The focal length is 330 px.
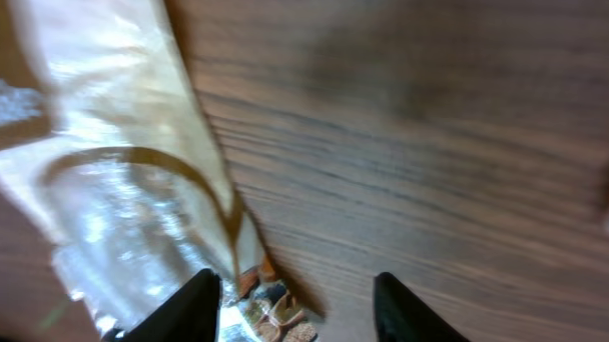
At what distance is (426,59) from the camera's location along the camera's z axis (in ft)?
0.336

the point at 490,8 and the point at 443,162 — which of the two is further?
the point at 443,162

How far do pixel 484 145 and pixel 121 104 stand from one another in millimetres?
143

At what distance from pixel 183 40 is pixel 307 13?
4.8 centimetres

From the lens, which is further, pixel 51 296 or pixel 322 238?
pixel 51 296

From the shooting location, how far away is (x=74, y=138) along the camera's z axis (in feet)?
0.496

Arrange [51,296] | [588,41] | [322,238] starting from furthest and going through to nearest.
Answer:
1. [51,296]
2. [322,238]
3. [588,41]

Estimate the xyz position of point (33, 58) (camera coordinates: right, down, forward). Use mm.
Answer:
(-115, -48, 137)

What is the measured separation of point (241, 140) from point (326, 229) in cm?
5.7

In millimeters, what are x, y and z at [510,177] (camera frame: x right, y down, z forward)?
(75, 2, 117)

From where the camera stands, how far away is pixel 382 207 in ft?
0.457

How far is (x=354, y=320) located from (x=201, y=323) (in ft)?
0.456

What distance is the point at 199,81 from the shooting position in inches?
5.00

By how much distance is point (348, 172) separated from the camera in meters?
0.134

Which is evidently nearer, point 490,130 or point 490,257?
point 490,130

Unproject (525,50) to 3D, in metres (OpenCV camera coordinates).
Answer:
(0.065, -0.036, 0.095)

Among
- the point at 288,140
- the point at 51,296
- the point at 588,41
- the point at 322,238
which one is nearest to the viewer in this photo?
the point at 588,41

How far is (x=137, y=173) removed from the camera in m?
0.152

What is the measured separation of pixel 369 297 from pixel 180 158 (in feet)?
0.395

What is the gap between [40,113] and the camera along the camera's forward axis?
0.150 meters

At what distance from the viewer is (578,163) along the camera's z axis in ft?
0.357

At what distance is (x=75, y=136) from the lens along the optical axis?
0.150 meters

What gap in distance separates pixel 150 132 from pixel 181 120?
1.6cm
